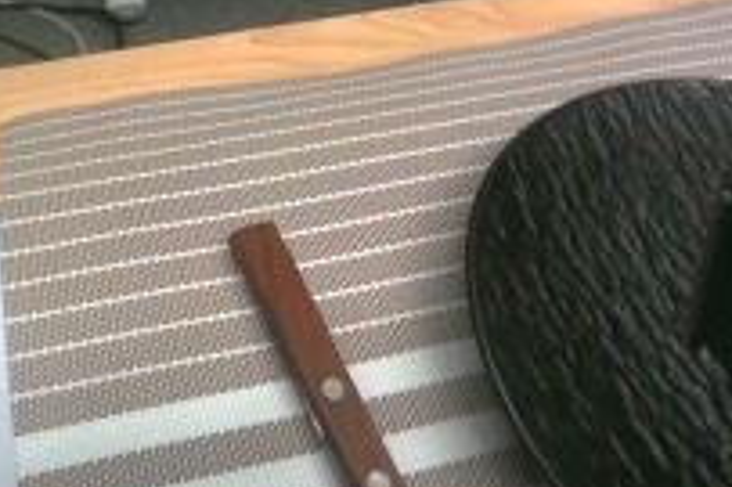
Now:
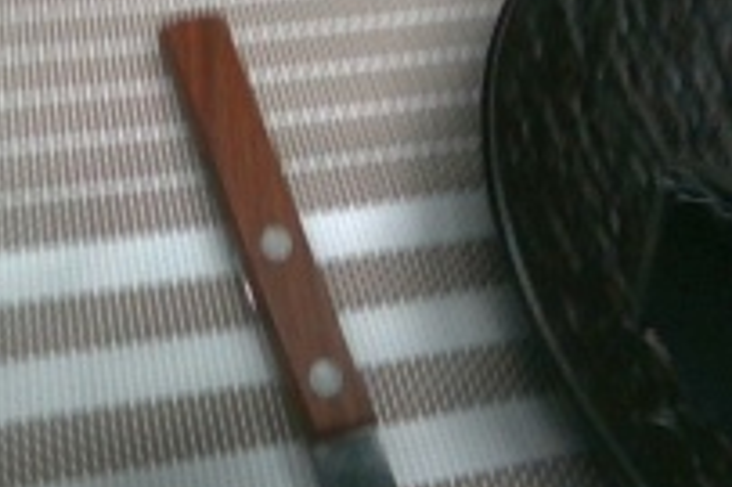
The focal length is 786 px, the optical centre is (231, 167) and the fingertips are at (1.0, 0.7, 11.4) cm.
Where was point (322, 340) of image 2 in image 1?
[374, 456]
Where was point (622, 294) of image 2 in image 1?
[580, 406]
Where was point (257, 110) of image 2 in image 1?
[306, 289]
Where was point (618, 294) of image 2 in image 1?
[577, 406]
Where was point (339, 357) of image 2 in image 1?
[387, 467]
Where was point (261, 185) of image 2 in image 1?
[316, 343]
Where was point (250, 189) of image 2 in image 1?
[309, 347]
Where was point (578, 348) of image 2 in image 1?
[551, 447]
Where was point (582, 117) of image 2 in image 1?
[539, 278]
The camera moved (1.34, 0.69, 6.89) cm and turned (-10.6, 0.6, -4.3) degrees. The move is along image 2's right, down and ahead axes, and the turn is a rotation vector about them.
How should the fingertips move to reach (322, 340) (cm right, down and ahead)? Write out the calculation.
In image 1: (374, 456)
Lens distortion: small
With the camera's turn undone = (374, 456) rotated by (10.6, -0.6, 4.3) degrees = (343, 308)
Shift in y = 308 − 340 = -32 px
Pixels from centre = 308 − 167 = 141 px
Depth = (focal length × move down − pixels from centre × move ahead) / shift = (786 × 0.69 − 141 × 6.89) / (-32) = (542.34 − 971.49) / (-32) = -429.15 / (-32) = 13.4 cm
Right of the camera = (x − centre x) × depth / focal length = (322 − 231) × 13.4 / 786 = 1.6 cm
Down from the camera = (y − centre y) × depth / focal length = (340 − 167) × 13.4 / 786 = 2.9 cm
Offset = (right, down, depth) − fingertips = (1.6, 2.9, 13.4) − (1.0, 0.7, 11.4) = (0.6, 2.2, 2.0) cm
Between the fingers? no
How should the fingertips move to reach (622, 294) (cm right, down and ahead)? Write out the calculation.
In image 1: (580, 406)
Lens distortion: small
With the camera's turn undone = (580, 406) rotated by (10.6, -0.6, 4.3) degrees = (544, 277)
Shift in x = 544 − 622 = -78 px
Pixels from centre = 544 − 231 = 313 px
Depth = (focal length × move right − pixels from centre × move ahead) / shift = (786 × 1.34 − 313 × 6.89) / (-78) = (1053.24 − 2156.57) / (-78) = -1103.33 / (-78) = 14.1 cm
Right of the camera = (x − centre x) × depth / focal length = (622 − 231) × 14.1 / 786 = 7.0 cm
Down from the camera = (y − centre y) × depth / focal length = (294 − 167) × 14.1 / 786 = 2.3 cm
Offset = (right, down, depth) − fingertips = (7.0, 2.3, 14.1) − (1.0, 0.7, 11.4) = (6.0, 1.6, 2.7) cm
Between the fingers? no
